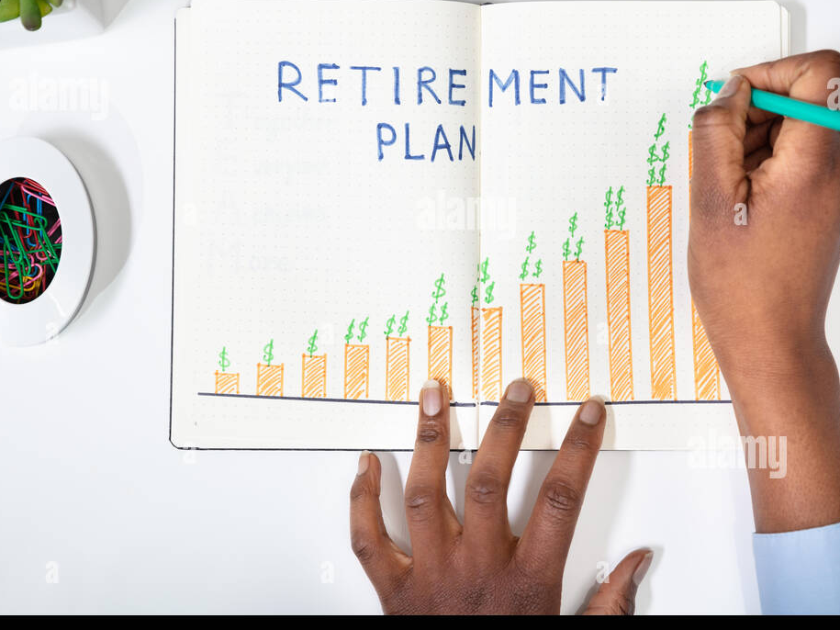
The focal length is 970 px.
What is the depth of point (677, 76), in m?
0.463
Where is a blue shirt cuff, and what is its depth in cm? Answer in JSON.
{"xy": [829, 570], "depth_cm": 42.5}
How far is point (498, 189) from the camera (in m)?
0.462
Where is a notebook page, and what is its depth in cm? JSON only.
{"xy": [322, 219], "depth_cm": 46.3}
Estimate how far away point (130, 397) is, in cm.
47.1
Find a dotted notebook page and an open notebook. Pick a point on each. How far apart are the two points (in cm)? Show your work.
Dotted notebook page: pixel (605, 207), depth ≈ 46.3 cm
Open notebook: pixel (442, 216), depth ≈ 46.1 cm
Gap across the image ≈ 7.7 cm
Depth gap = 46.3 - 46.1 = 0.2 cm
Distance = √(gap across the image² + depth gap²) = √(7.7² + 0.2²) = 7.7 cm
